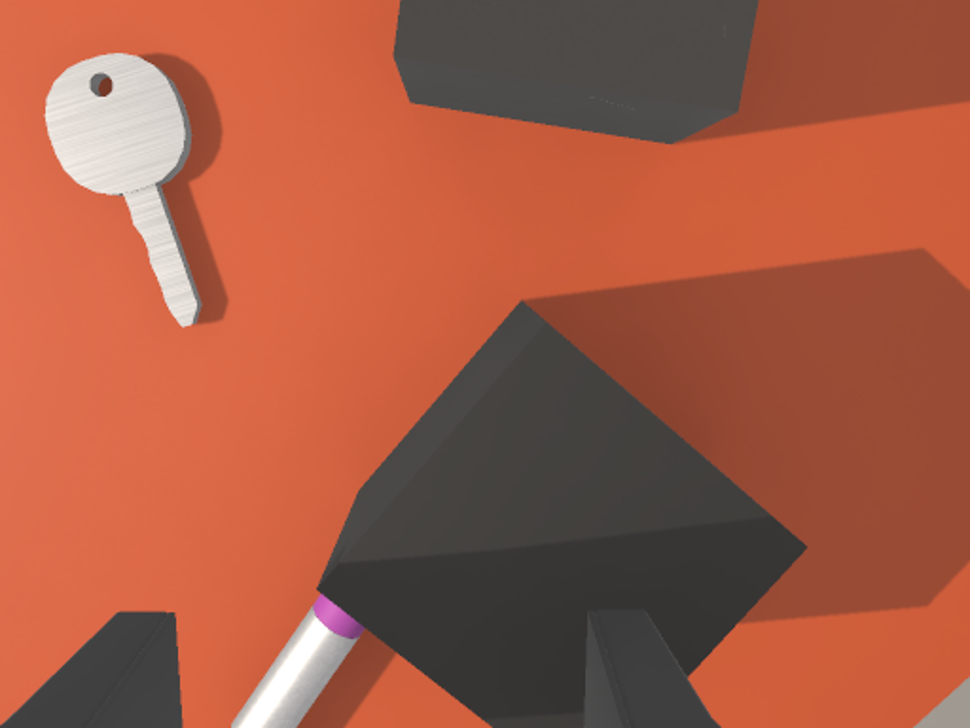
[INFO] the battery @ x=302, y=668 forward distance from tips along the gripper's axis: 0.04 meters
